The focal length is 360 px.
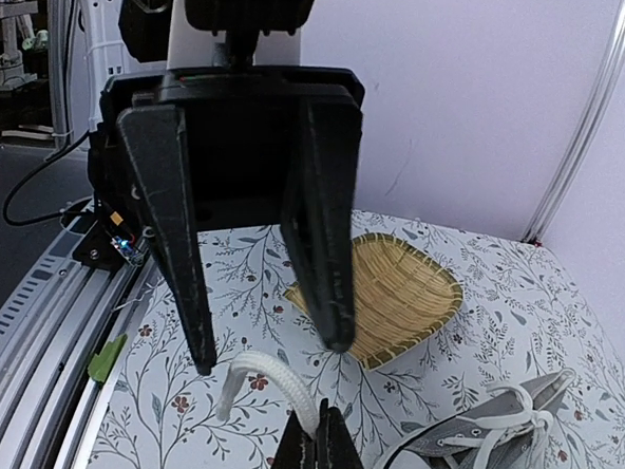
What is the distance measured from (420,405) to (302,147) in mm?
314

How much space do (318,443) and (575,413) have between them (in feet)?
1.49

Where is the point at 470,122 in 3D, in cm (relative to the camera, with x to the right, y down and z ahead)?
(28.6, -20.4, 59.0)

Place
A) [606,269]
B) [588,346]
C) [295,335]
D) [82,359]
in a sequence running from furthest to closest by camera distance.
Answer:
[606,269] → [588,346] → [295,335] → [82,359]

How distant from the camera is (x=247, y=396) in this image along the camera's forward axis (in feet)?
1.00

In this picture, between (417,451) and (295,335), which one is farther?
(295,335)

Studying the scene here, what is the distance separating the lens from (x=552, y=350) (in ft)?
1.38

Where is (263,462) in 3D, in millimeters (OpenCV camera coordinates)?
(-41, 189, 257)

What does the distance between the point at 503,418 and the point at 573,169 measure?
59.1 centimetres

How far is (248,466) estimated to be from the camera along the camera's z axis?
0.823 feet

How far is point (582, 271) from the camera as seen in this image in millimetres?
559

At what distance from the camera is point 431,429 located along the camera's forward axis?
11.02 inches

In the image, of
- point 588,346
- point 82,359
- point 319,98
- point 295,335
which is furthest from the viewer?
point 588,346

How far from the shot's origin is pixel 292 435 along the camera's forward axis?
0.248 feet

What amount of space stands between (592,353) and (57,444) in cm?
69.4

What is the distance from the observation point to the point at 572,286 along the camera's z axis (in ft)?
1.85

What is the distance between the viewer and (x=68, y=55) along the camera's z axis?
50.2 centimetres

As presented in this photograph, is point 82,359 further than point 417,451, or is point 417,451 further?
point 82,359

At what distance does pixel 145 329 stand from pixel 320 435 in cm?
31.8

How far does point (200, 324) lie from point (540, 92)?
70.5 centimetres

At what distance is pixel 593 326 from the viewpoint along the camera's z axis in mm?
475

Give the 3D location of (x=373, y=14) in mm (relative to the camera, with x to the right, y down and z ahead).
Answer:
(96, -348, 492)

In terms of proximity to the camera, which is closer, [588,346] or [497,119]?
[588,346]
